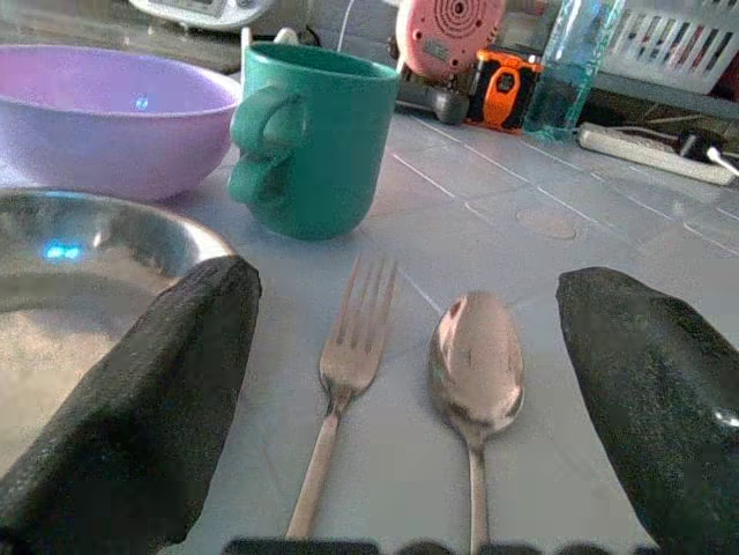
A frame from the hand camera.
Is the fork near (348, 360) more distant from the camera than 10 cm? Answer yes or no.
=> Yes
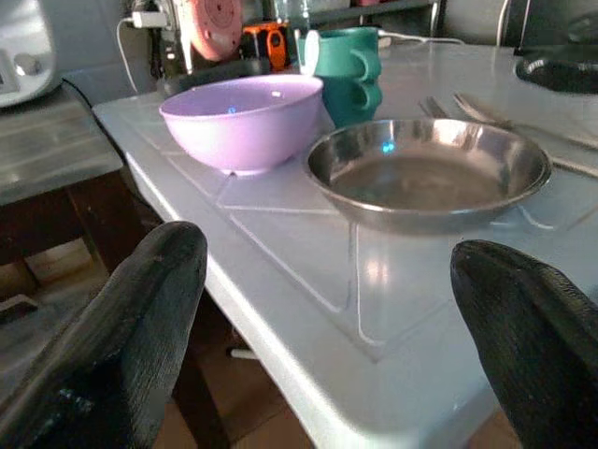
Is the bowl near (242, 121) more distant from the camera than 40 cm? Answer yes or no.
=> No
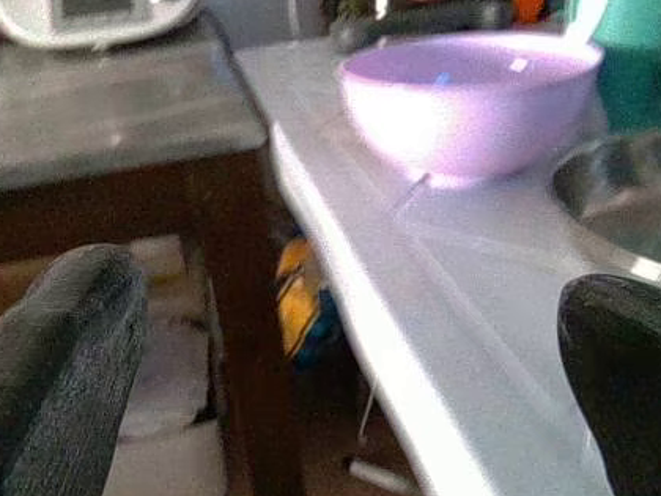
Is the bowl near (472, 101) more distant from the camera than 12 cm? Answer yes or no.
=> Yes
